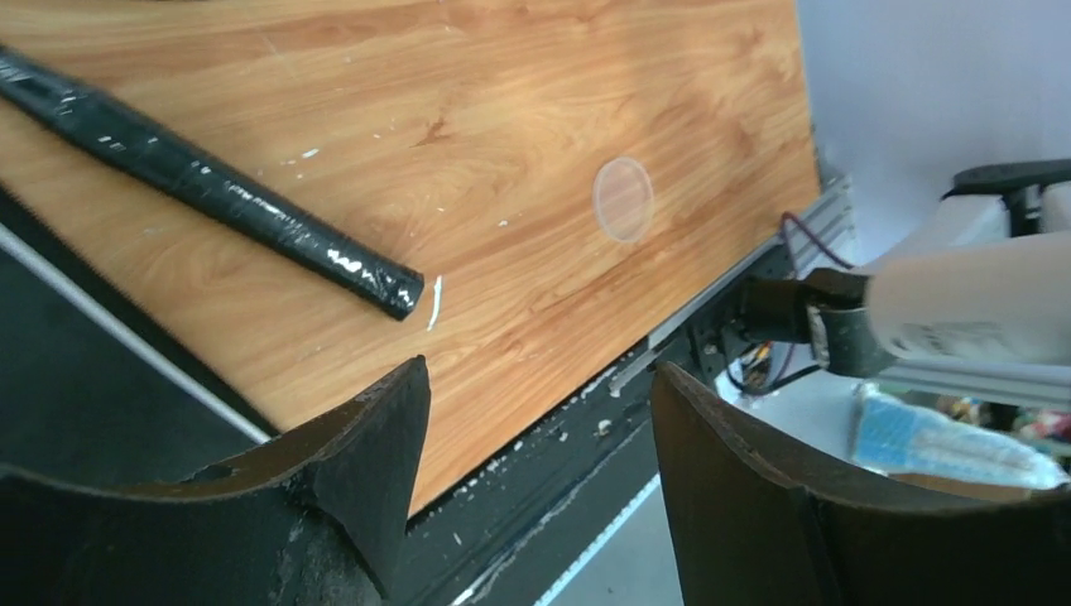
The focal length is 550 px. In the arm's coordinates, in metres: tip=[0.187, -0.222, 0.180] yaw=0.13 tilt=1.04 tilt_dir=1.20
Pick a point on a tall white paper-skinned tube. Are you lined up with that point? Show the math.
Tall white paper-skinned tube: pixel (971, 302)
Going straight down, the gripper lands at: (325, 329)
Error right in the picture ≈ 0.276 m
Error up in the picture ≈ 0.017 m
Picture right, in the arm's axes = (cos(yaw), sin(yaw)) = (cos(0.13), sin(0.13)) = (0.992, 0.130)
Picture up, in the arm's axes = (-sin(yaw), cos(yaw)) = (-0.130, 0.992)
Move = error right × picture right + error up × picture up = 0.276 × (0.992, 0.130) + 0.017 × (-0.130, 0.992) = (0.272, 0.053) m
New position = tip + move = (0.187, -0.222) + (0.272, 0.053) = (0.459, -0.169) m
Distance to move = √(0.272² + 0.053²) = 0.277 m
Lined up (within 0.02 m)? 0.277 ≥ 0.02, so no
